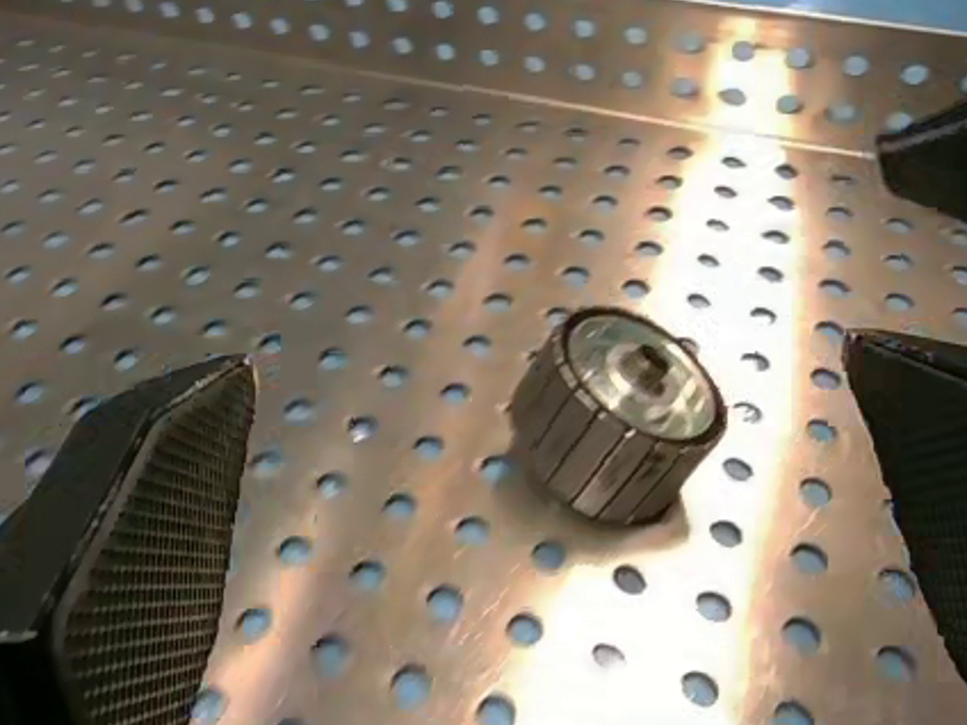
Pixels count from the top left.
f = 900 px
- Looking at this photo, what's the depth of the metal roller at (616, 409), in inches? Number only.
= 6.8
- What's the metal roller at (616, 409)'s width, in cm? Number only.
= 3.9
